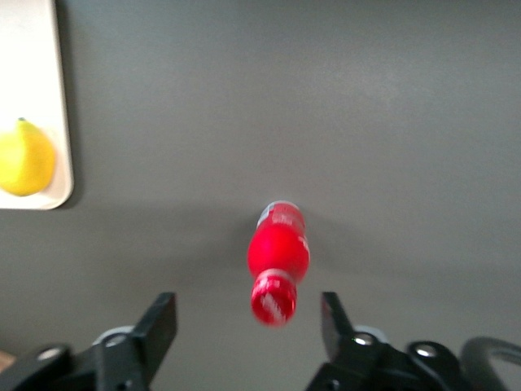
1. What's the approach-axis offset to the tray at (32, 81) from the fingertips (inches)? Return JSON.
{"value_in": 8}
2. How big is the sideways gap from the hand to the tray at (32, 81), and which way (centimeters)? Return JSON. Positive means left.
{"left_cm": 25}
